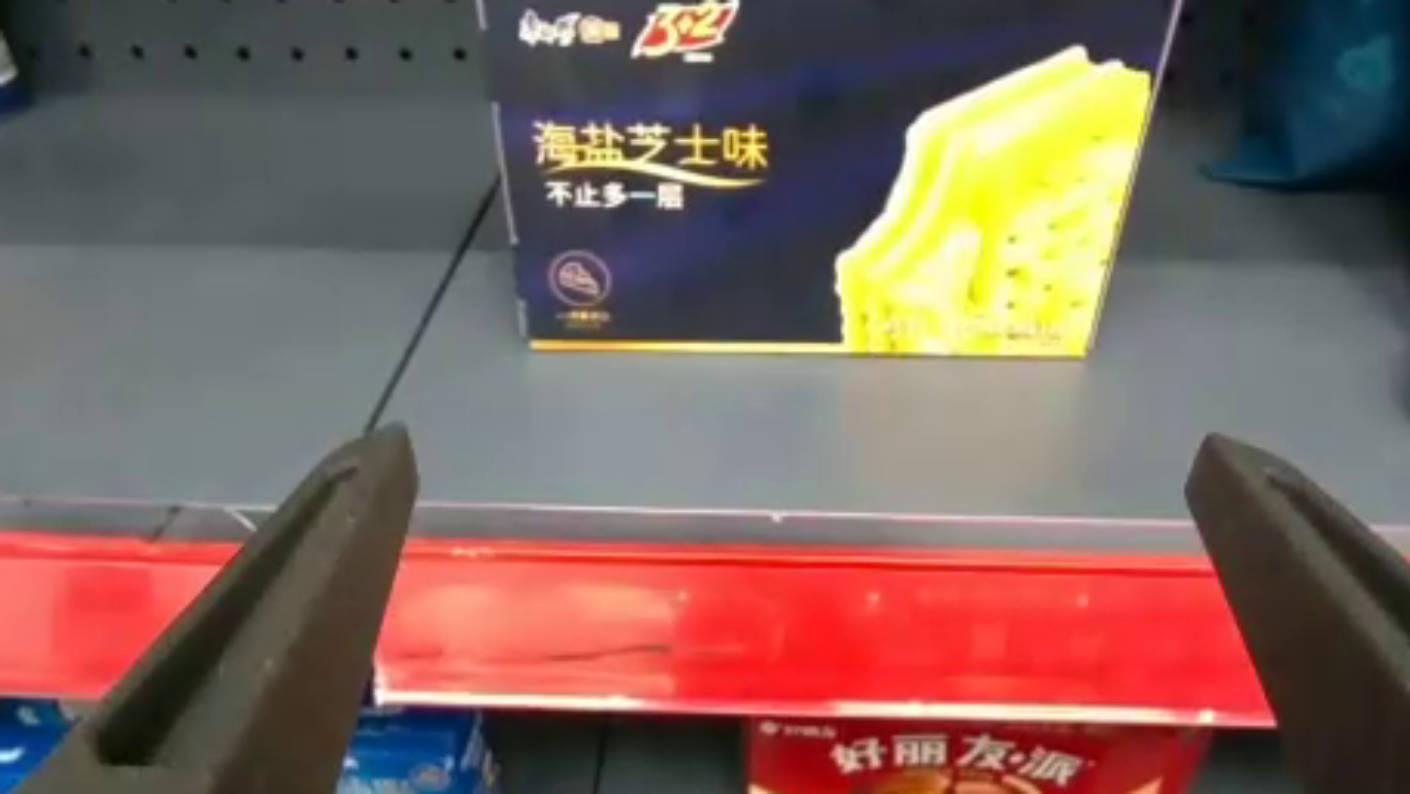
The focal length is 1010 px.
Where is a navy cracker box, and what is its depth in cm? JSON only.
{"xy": [820, 125], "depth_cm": 27.7}
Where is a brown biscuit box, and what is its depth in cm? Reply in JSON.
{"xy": [1068, 786], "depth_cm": 60.6}
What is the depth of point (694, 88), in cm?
26.9
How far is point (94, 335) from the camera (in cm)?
31.4
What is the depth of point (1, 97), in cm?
45.1
